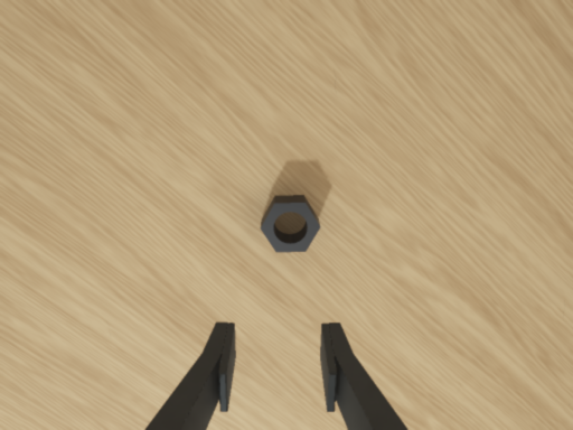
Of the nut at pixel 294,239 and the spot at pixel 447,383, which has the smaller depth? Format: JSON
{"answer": "nut at pixel 294,239"}
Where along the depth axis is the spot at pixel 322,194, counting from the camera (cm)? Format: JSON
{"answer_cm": 29.4}
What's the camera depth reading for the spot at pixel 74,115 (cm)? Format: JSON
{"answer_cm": 27.6}
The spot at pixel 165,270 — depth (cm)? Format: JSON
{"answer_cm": 30.9}
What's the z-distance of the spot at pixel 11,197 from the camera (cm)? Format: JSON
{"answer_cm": 29.2}
